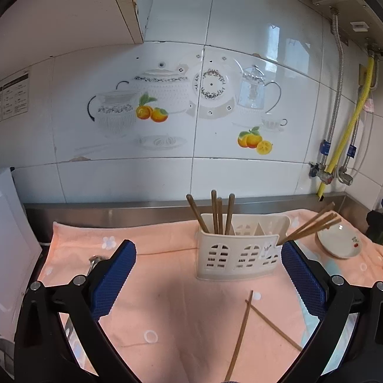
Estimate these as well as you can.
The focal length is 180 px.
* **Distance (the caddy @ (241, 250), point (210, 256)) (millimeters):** 60
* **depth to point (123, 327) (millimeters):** 246
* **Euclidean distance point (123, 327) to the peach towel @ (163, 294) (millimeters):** 113
